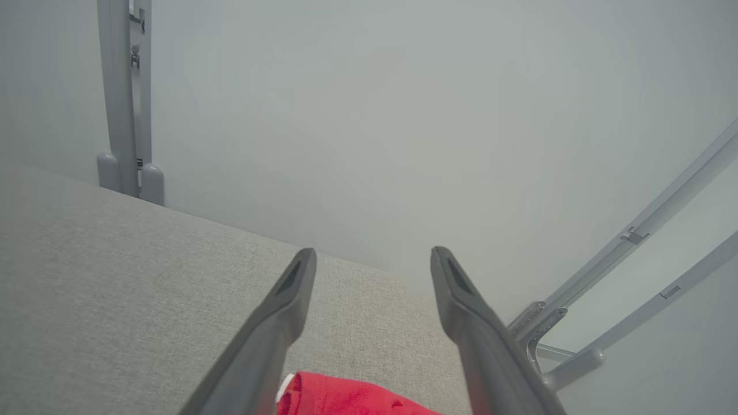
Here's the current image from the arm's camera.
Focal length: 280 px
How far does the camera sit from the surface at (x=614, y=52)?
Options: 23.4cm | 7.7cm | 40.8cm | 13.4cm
40.8cm
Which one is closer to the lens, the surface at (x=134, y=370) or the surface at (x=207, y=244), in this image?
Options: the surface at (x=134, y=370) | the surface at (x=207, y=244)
the surface at (x=134, y=370)
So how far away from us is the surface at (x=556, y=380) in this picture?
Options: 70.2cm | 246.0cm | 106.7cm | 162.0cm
70.2cm
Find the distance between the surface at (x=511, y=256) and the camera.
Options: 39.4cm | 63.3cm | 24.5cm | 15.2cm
63.3cm
